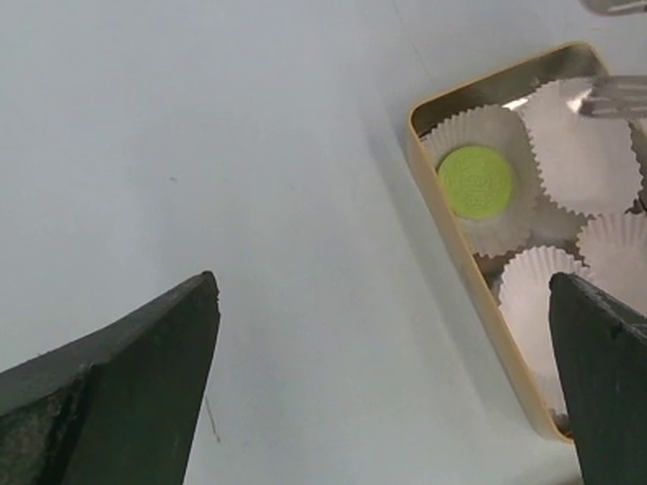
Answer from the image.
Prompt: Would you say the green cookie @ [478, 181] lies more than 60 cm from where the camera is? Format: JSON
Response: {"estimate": false}

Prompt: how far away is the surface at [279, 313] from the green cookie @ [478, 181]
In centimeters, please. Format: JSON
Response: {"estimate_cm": 13.7}

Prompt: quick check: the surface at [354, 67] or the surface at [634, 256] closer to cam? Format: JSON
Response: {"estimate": "surface at [634, 256]"}

